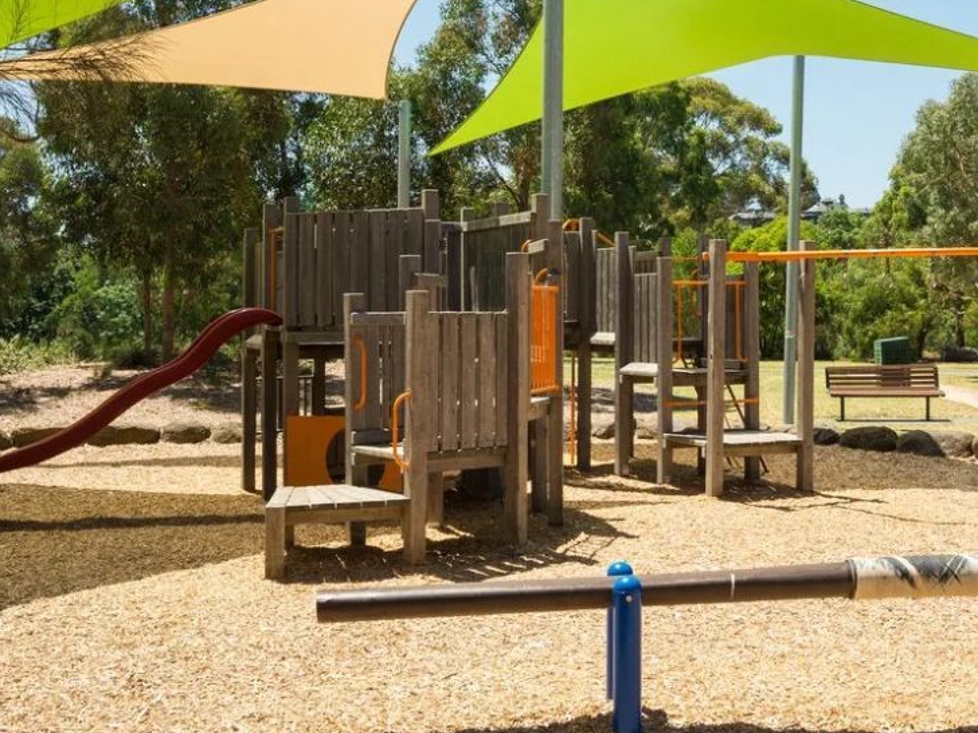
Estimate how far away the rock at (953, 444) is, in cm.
1123.4
